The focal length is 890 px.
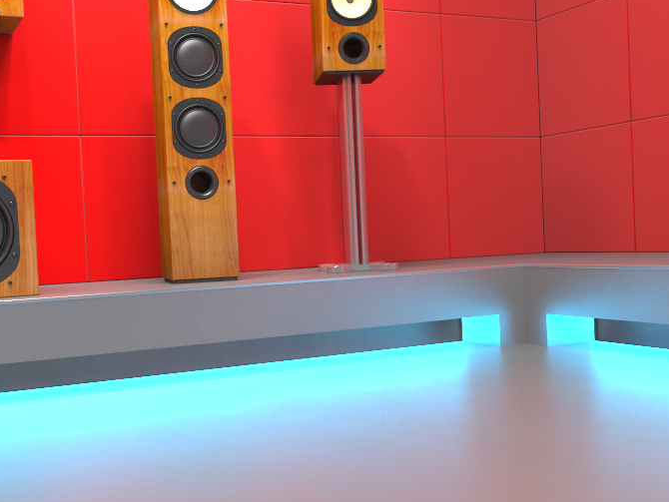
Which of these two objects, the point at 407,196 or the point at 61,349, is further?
the point at 407,196

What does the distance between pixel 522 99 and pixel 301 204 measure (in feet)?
3.82

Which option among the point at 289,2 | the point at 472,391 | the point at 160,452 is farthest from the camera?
the point at 289,2

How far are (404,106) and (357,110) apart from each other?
0.74 metres

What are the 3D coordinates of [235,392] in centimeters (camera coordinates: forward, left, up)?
(215, 24, -35)

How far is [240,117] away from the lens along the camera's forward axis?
3.24 meters

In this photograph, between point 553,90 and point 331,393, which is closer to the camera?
point 331,393

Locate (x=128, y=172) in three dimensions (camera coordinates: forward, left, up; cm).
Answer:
(304, 72, 27)

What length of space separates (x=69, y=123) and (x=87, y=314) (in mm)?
997

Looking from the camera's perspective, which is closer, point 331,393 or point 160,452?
point 160,452

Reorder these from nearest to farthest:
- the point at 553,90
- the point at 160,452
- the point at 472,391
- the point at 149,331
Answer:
the point at 160,452 → the point at 472,391 → the point at 149,331 → the point at 553,90

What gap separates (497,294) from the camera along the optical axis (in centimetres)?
281

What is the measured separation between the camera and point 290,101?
11.0ft

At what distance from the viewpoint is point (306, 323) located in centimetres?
248

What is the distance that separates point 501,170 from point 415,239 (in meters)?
0.52

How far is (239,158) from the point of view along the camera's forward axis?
3240 mm

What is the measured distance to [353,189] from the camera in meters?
2.89

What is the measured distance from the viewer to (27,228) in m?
2.29

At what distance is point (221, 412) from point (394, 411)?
375 millimetres

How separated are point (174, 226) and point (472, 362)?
943mm

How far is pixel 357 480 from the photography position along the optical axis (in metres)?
1.35

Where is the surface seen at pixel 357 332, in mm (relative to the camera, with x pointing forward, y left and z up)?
(2796, -73, -258)

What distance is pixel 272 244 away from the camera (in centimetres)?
330
